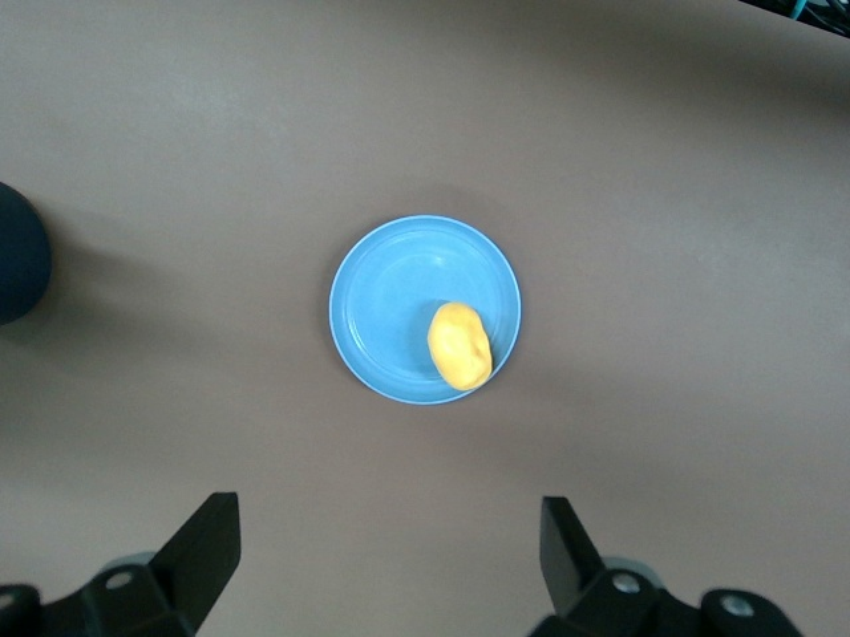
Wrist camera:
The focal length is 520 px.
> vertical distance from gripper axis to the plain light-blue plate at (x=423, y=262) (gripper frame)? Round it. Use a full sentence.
On the wrist cam picture, the plain light-blue plate is away from where the fingers aim, vertically, by 3 inches up.
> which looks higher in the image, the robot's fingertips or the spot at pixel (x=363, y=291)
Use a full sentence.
The spot at pixel (x=363, y=291) is higher in the image.
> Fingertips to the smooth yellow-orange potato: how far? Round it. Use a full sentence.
The smooth yellow-orange potato lies roughly 14 inches from the fingertips.
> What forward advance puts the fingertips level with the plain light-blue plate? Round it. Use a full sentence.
Only counting the approach direction, the plain light-blue plate is forward of the fingertip plane by 15 inches.
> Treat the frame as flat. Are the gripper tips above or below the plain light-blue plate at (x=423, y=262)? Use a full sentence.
The gripper tips appear below the plain light-blue plate at (x=423, y=262) in the frame.
